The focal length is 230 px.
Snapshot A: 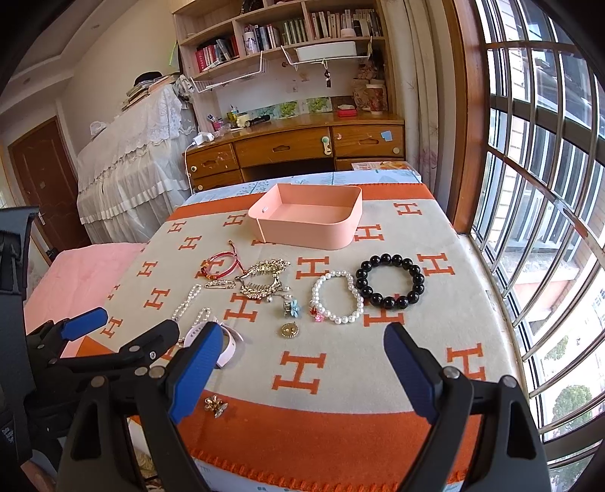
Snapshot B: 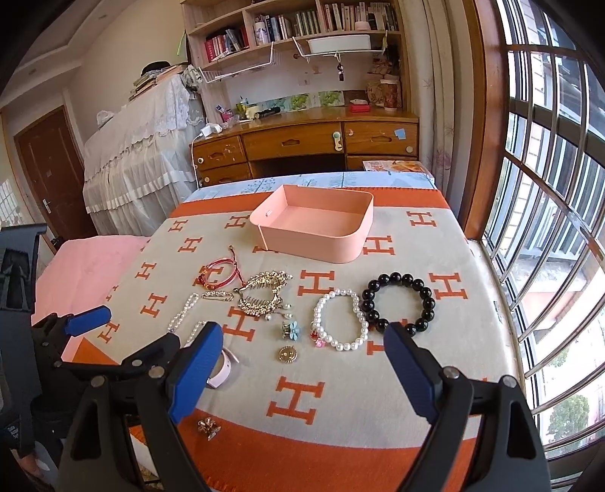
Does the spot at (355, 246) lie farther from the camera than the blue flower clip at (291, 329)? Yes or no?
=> yes
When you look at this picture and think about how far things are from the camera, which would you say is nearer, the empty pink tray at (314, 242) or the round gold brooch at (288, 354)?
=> It looks like the round gold brooch is nearer.
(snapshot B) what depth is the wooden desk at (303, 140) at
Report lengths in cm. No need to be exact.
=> Close to 97 centimetres.
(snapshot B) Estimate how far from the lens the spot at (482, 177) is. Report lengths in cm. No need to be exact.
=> I'd estimate 60 centimetres.
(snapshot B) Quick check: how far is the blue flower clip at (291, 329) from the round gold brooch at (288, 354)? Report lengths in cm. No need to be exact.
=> Around 3 centimetres, point to point.
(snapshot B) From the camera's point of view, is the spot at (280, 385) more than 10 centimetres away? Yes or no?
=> yes
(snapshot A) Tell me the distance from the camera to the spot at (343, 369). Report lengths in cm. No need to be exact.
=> The spot at (343, 369) sits about 21 centimetres away.
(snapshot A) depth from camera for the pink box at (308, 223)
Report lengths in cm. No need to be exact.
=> 33 centimetres.
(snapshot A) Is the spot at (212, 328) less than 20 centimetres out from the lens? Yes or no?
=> yes
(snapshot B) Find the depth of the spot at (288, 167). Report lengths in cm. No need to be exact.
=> Looks like 123 centimetres.
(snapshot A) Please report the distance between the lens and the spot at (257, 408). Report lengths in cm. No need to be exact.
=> Estimated at 19 centimetres.
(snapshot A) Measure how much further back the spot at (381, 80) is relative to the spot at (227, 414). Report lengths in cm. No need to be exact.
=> The spot at (381, 80) is 82 centimetres farther back.
